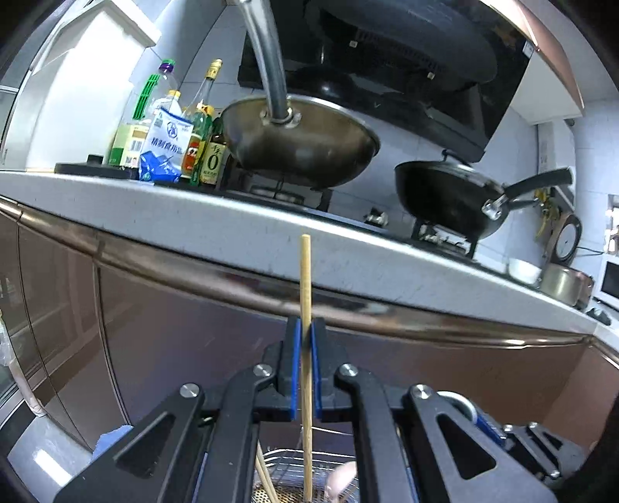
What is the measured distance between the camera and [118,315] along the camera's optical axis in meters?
0.184

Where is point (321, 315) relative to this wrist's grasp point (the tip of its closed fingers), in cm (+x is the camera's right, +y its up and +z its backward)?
(1.2, -1.0, -5.6)

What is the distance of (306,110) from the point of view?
0.289 metres

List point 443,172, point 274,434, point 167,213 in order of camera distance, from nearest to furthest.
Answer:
point 167,213 → point 274,434 → point 443,172

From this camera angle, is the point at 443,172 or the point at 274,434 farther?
the point at 443,172

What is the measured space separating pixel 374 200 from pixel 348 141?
407 millimetres

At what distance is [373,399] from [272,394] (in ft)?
0.111

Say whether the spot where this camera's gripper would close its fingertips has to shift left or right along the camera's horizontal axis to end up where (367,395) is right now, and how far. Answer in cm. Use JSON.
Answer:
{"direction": "right", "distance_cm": 2.0}

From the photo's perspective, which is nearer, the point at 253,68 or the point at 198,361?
the point at 198,361

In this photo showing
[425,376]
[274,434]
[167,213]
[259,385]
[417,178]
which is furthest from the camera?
[417,178]

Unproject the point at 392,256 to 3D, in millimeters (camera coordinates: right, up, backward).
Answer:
(65, 3, -172)

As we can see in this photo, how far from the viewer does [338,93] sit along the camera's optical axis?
586mm

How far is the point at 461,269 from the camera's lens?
179mm

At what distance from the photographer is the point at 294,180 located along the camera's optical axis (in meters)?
0.436

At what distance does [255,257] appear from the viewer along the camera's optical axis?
0.169 m

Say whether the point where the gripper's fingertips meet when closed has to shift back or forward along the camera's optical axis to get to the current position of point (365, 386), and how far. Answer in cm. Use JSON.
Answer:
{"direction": "back", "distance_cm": 6.0}

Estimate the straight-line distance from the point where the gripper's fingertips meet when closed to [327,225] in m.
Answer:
0.072

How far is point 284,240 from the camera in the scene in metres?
0.166

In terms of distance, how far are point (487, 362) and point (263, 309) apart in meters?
0.287

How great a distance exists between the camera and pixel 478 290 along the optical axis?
18.4 cm

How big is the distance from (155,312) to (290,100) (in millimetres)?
306

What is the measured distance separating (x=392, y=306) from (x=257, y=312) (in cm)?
11.2

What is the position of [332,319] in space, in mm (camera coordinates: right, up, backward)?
(21, -48, -189)

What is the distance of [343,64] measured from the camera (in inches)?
19.90

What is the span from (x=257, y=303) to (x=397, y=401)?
0.136 metres

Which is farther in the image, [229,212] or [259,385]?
[229,212]

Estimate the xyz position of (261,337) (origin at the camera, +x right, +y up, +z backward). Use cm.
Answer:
(-3.8, -6.5, -19.2)
